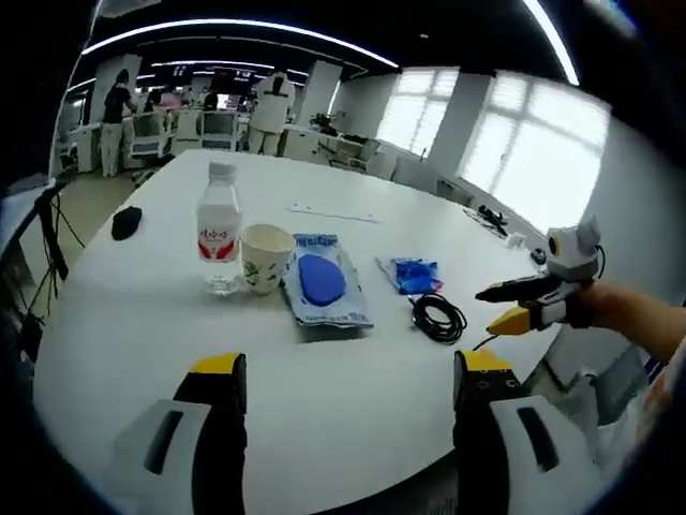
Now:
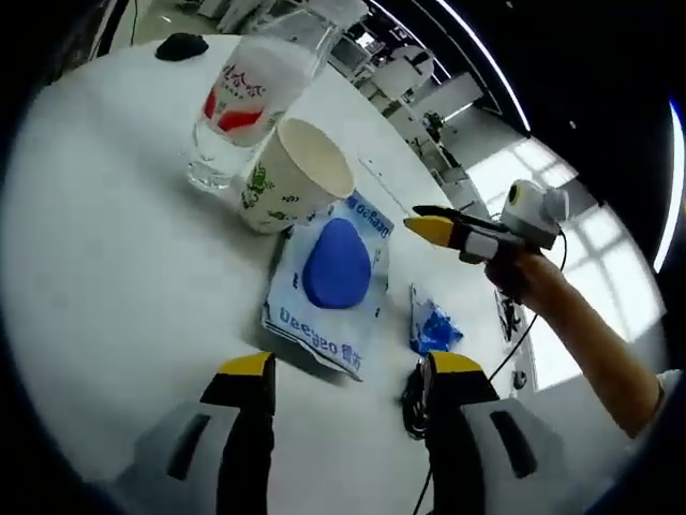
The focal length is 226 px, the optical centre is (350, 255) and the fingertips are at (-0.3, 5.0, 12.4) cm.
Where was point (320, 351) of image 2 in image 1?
[338, 322]
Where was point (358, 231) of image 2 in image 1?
[318, 254]
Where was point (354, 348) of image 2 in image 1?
[357, 312]
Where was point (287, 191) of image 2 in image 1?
[269, 264]
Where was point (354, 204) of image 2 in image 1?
[304, 242]
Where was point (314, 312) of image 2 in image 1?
[324, 309]
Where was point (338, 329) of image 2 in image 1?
[342, 308]
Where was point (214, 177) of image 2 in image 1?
[227, 283]
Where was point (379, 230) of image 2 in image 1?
[330, 244]
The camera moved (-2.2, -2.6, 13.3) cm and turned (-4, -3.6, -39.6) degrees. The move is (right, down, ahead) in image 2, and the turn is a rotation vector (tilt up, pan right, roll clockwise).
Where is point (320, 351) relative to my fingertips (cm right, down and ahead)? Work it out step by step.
In image 1: (338, 322)
Lens distortion: small
With the camera's turn undone = (338, 322) rotated by (4, 3.6, 39.6) degrees = (317, 288)
Parallax in y = 288 - 351 = -63 px
Pixels from centre = 288 - 255 = 33 px
Depth = (focal length × move down - pixels from centre × move ahead) / parallax = (226 × (-2.6) - 33 × 13.3) / (-63) = (-587.6 - 438.9) / (-63) = -1026.5 / (-63) = 16.3 cm
Right of the camera ≈ -2.3 cm
Down from the camera ≈ 7.5 cm
From the fingertips = (right, down, depth) - fingertips = (-2.3, 7.5, 16.3) - (-0.3, 5.0, 12.4) = (-2.0, 2.5, 3.9) cm
Is that point where the fingertips would close? no
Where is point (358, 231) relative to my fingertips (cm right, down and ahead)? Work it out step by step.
In image 1: (318, 254)
Lens distortion: too large to triangulate
Estimated depth ≈ 27.3 cm
Right of the camera = (x - centre x) × depth / focal length = (358 - 350) × 27.3 / 226 = 1.0 cm
Down from the camera = (y - centre y) × depth / focal length = (231 - 255) × 27.3 / 226 = -2.9 cm
From the fingertips = (right, down, depth) - fingertips = (1.0, -2.9, 27.3) - (-0.3, 5.0, 12.4) = (1.3, -7.9, 14.9) cm
Is that point where the fingertips would close? no
